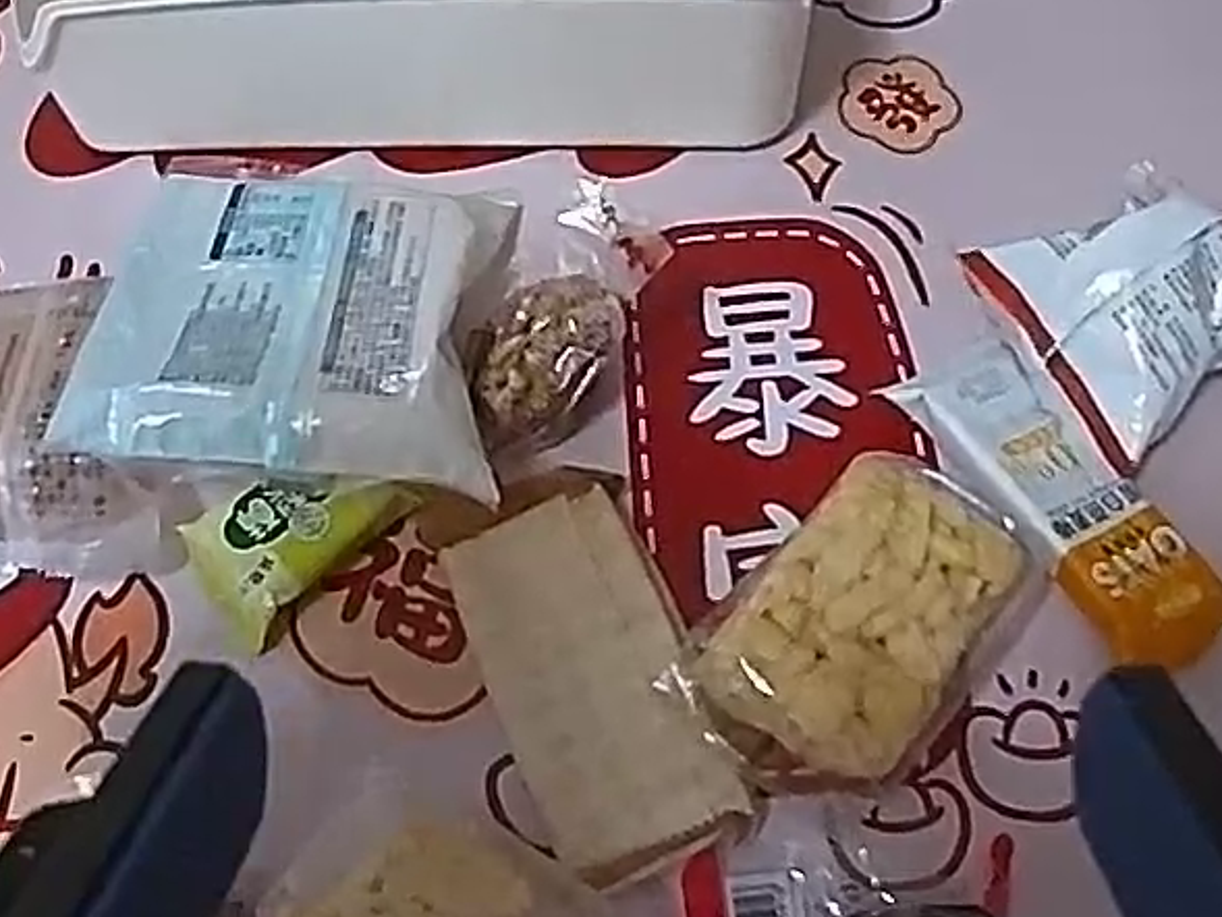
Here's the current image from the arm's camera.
The true width of the tan cracker sleeve is 5.6 cm.
The 3D distance between the small green packet @ x=293, y=542 and the white crinkled bag @ x=1144, y=314 comes to 27.0 cm.
Along the camera's viewing axis, the orange-ended sachet is 36.0 cm out.
The orange-ended sachet @ x=1102, y=521 and the pale blue flat pouch @ x=293, y=345 are 24.6 cm apart.
